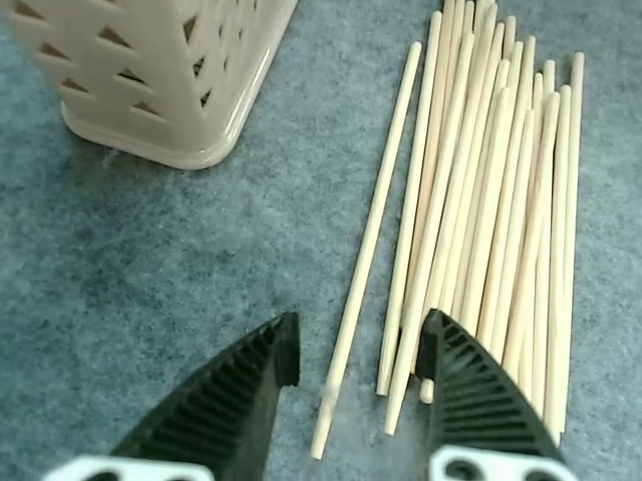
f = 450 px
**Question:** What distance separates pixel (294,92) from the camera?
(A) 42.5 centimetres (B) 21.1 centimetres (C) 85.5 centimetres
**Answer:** B

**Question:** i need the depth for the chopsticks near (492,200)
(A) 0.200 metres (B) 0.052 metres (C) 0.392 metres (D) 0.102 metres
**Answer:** A

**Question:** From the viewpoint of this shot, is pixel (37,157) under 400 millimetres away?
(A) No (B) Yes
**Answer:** B

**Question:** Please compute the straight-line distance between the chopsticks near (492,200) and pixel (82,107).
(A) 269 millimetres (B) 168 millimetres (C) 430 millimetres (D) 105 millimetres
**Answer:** B

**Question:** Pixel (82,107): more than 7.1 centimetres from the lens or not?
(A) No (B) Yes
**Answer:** B

